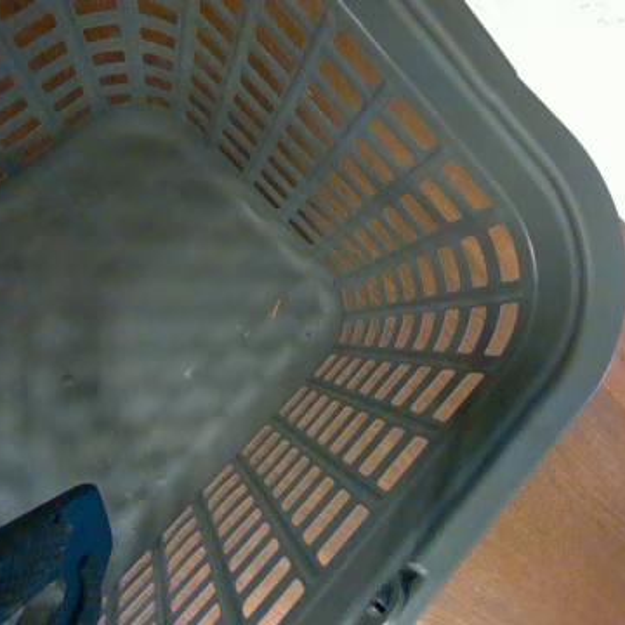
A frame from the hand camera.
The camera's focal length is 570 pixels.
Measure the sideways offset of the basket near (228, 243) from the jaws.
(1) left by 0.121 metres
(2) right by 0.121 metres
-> (1)
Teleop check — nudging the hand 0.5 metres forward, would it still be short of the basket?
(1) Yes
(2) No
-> (2)
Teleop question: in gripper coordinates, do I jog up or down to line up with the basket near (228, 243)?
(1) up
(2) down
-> (2)
